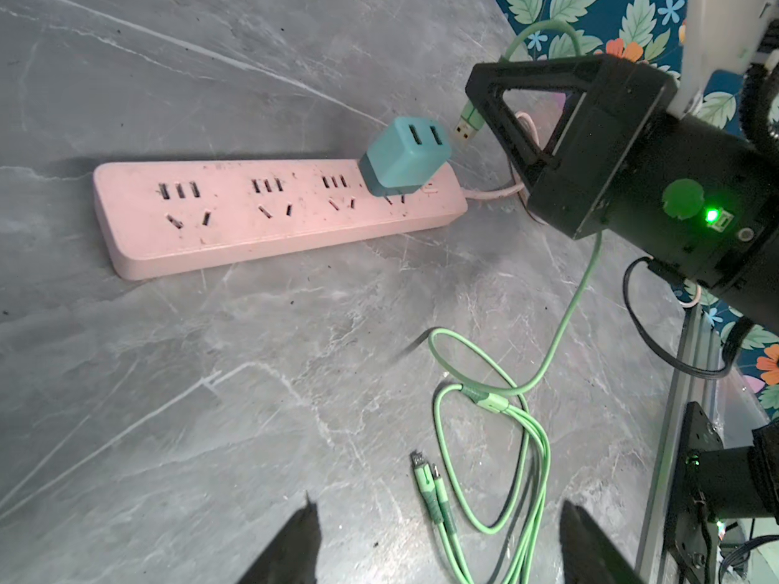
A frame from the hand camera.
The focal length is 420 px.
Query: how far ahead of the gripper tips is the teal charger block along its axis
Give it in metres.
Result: 0.188 meters in the pointing direction.
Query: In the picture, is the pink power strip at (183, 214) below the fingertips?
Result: No.
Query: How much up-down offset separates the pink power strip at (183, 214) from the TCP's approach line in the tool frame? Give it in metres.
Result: Roughly 0.031 meters up.
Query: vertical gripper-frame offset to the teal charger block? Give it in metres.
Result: Nudge it 0.045 meters up.
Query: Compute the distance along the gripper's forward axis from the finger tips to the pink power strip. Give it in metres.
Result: Around 0.125 meters forward.
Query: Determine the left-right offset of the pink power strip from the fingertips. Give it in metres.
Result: From here, 0.122 meters to the left.
